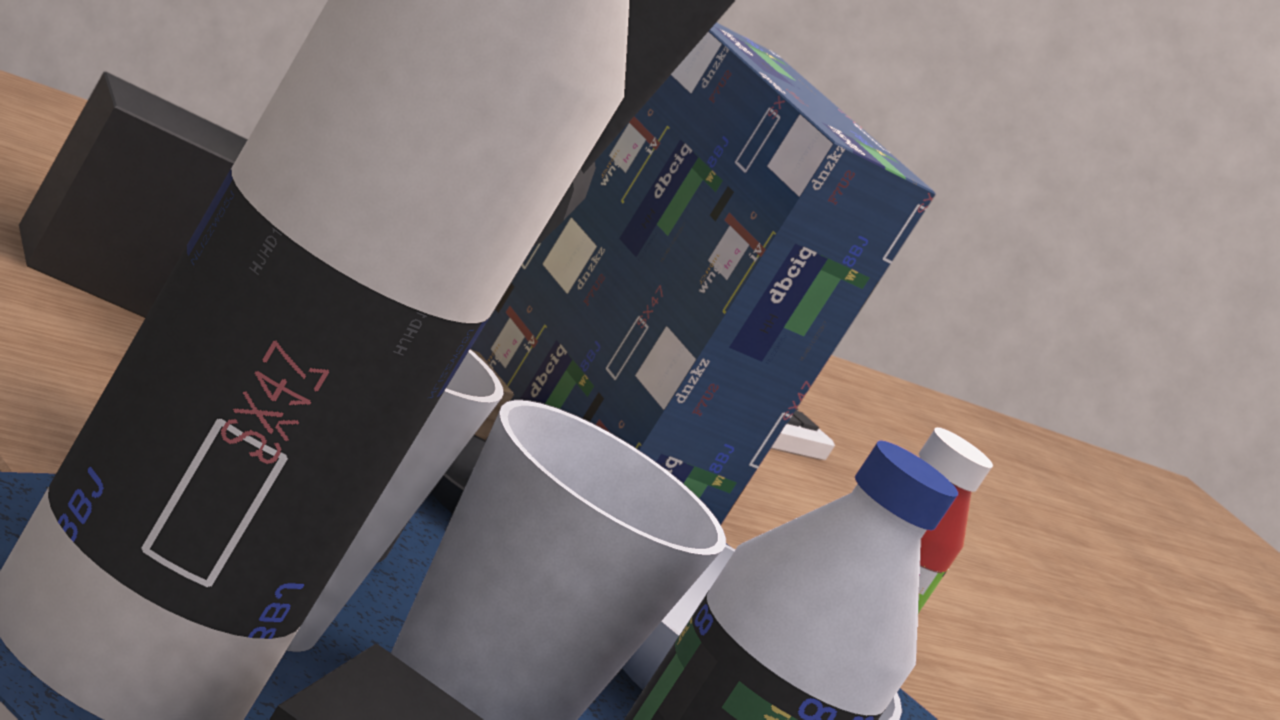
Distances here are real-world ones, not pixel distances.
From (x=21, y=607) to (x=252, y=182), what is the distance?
0.15 metres

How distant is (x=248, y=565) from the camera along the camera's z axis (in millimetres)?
771

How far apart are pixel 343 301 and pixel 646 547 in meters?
0.16

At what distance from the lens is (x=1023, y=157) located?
3530mm

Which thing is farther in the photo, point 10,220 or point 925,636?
point 925,636

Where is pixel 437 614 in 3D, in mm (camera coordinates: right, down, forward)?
(-68, 85, 884)

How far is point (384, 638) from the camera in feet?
3.12

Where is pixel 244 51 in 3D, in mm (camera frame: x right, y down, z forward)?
(-582, -454, 3887)

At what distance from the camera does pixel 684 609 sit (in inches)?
43.97

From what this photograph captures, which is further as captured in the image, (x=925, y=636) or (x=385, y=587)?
(x=925, y=636)

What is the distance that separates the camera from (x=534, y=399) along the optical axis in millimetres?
1191

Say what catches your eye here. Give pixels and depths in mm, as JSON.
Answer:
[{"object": "cup", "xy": [553, 568], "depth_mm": 860}]

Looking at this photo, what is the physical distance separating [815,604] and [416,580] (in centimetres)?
25.0

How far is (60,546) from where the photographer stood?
78.0cm

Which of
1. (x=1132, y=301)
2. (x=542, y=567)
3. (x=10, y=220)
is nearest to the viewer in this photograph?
(x=542, y=567)

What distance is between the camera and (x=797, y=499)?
1433mm

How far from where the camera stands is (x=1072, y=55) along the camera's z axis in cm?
350.0

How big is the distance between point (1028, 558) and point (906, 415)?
0.639ft
